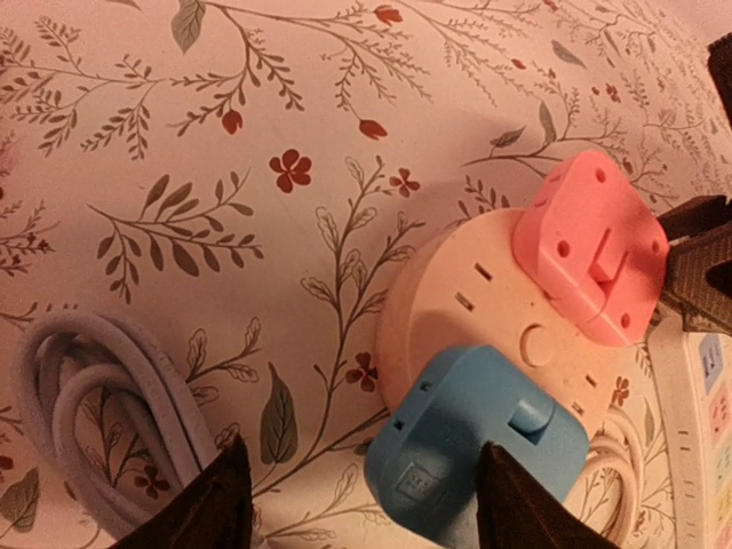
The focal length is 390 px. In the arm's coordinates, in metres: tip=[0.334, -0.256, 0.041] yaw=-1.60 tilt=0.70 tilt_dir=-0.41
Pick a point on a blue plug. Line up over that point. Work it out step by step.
Blue plug: at (475, 452)
Where the gripper would land: (364, 466)
Offset right in the image ~ 0.029 m
Offset up in the image ~ 0.003 m
Image right, in the arm's axes = (cos(yaw), sin(yaw)) = (cos(-1.60), sin(-1.60)) = (-0.029, -1.000)
Image up, in the arm's axes = (-sin(yaw), cos(yaw)) = (1.000, -0.029)
Move = offset right * image right + offset up * image up = 0.029 * (-0.029, -1.000) + 0.003 * (1.000, -0.029) = (0.002, -0.029) m
Target = tip + move = (0.334, -0.256) + (0.002, -0.029) = (0.336, -0.285) m
Length of the move = sqrt(0.002**2 + (-0.029)**2) = 0.029 m
Lined up to begin with (within 0.02 m)? 0.029 >= 0.02, so no
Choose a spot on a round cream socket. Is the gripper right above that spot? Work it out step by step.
Round cream socket: at (492, 297)
Where the gripper would land: (364, 466)
Offset right in the image ~ 0.046 m
Offset up in the image ~ 0.047 m
Image right, in the arm's axes = (cos(yaw), sin(yaw)) = (cos(-1.60), sin(-1.60)) = (-0.029, -1.000)
Image up, in the arm's axes = (-sin(yaw), cos(yaw)) = (1.000, -0.029)
Move = offset right * image right + offset up * image up = 0.046 * (-0.029, -1.000) + 0.047 * (1.000, -0.029) = (0.046, -0.047) m
Target = tip + move = (0.334, -0.256) + (0.046, -0.047) = (0.380, -0.303) m
Length of the move = sqrt(0.046**2 + (-0.047)**2) = 0.066 m
Lined up (within 0.02 m)? 0.066 >= 0.02, so no
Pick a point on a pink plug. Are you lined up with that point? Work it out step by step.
Pink plug: at (595, 245)
Where the gripper would land: (364, 466)
Offset right in the image ~ 0.079 m
Offset up in the image ~ 0.063 m
Image right, in the arm's axes = (cos(yaw), sin(yaw)) = (cos(-1.60), sin(-1.60)) = (-0.029, -1.000)
Image up, in the arm's axes = (-sin(yaw), cos(yaw)) = (1.000, -0.029)
Move = offset right * image right + offset up * image up = 0.079 * (-0.029, -1.000) + 0.063 * (1.000, -0.029) = (0.061, -0.081) m
Target = tip + move = (0.334, -0.256) + (0.061, -0.081) = (0.395, -0.337) m
Length of the move = sqrt(0.061**2 + (-0.081)**2) = 0.101 m
Lined up (within 0.02 m)? 0.101 >= 0.02, so no
